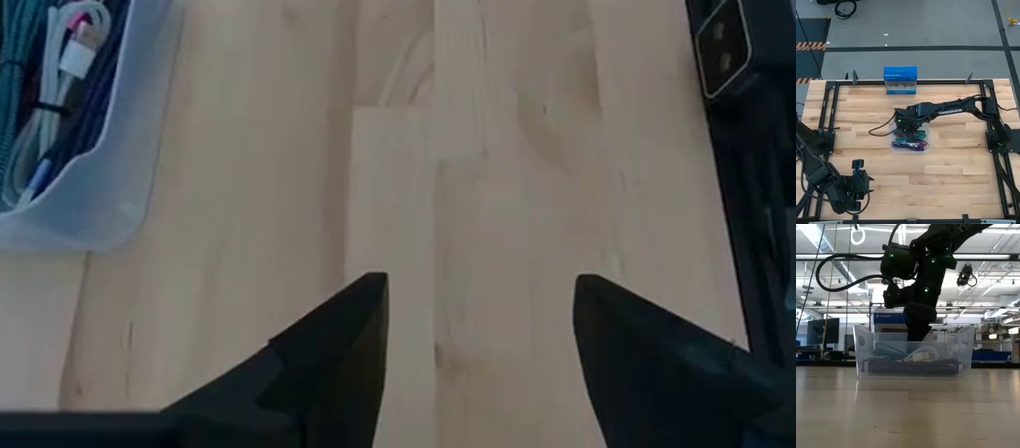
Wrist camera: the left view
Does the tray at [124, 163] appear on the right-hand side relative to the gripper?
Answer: No.
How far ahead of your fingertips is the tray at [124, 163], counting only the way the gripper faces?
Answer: Approximately 21.3 cm.
